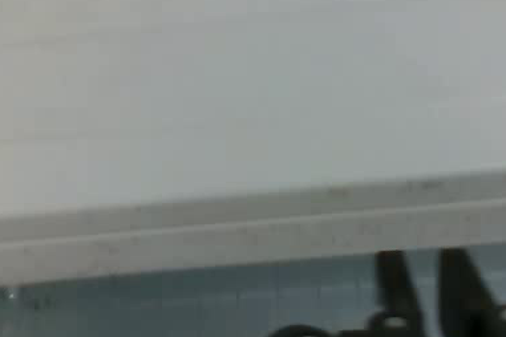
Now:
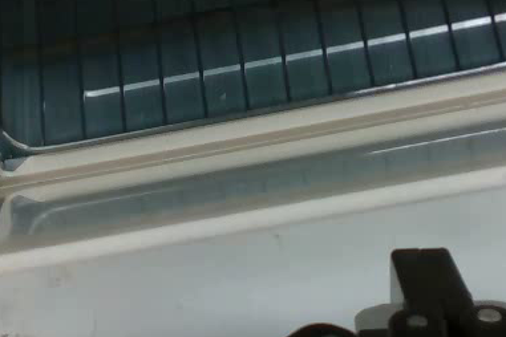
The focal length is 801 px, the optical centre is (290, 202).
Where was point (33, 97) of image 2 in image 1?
[75, 311]
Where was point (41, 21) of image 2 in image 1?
hidden
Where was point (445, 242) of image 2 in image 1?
out of view
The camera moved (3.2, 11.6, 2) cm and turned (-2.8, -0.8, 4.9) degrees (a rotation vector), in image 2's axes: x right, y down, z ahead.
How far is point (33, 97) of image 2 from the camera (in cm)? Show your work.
In image 1: (75, 311)
Lens distortion: small
With the camera's turn undone = (75, 311) rotated by (2.8, 0.8, -4.9) degrees = (96, 288)
Parallax in y = 288 − 97 = 191 px
Pixels from centre = 288 − 202 = 86 px
Depth = (focal length × move down − pixels from centre × move ahead) ÷ parallax = (801 × 11.6 − 86 × 2) ÷ 191 = (9291.6 − 172) ÷ 191 = 9119.6 ÷ 191 = 47.7 cm
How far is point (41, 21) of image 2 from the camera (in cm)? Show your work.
In image 1: hidden, so can't triangulate
Depth ≈ 50.0 cm
